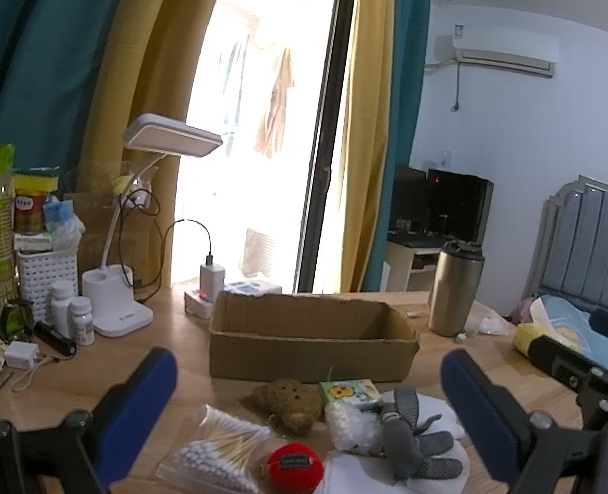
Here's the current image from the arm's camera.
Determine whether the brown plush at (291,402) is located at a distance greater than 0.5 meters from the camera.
No.
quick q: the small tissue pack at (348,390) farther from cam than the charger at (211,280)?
No.
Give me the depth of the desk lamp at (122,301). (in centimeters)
Close to 43.3 centimeters.
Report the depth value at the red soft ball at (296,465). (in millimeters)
Somewhere near 213 millimeters.
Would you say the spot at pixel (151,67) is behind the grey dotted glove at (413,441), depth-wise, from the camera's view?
Yes.
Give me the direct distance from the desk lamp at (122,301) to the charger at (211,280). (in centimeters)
Estimated: 15.1 centimeters.
